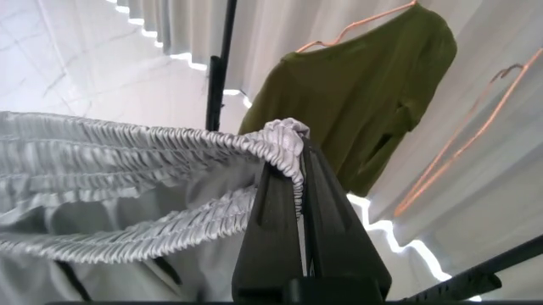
Is the surface at (504, 26) more remote from the camera than the surface at (186, 52)? Answer: No.
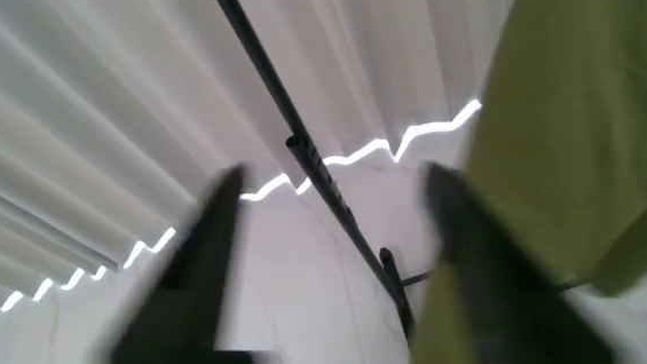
Is the surface at (147, 218) more remote from the camera than the surface at (288, 317)? Answer: Yes.
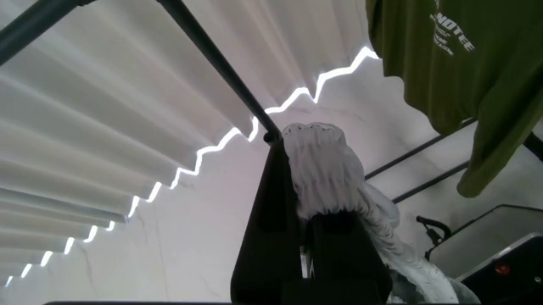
Is the surface at (406, 167) more remote from the camera than the surface at (122, 179)? Answer: No.
